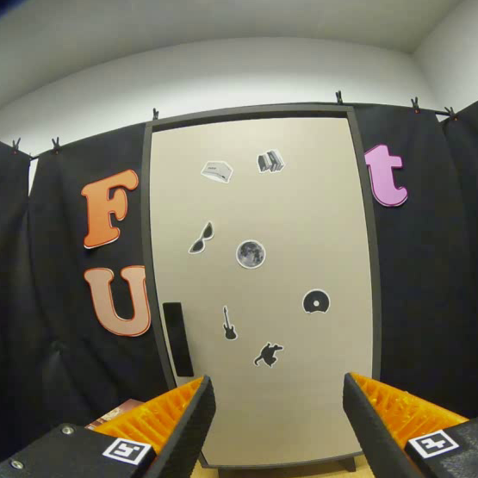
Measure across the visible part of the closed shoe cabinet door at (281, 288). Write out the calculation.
Physical span ≈ 38.1 cm
Edge pixels: (156, 299), (379, 281)
Span in the image = √((379 − 156)² + (299 − 281)²) = 224 px
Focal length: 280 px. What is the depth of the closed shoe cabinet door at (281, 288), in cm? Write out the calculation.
Depth = focal length × physical span / span in the image = 280 × 38.1 / 224 = 47.6 cm
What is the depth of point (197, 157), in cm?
44.6
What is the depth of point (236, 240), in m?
0.455
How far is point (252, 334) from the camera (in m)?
0.458
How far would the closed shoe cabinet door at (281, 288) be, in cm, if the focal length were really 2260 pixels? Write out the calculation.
Depth = focal length × physical span / span in the image = 2260 × 38.1 / 224 = 384.4 cm
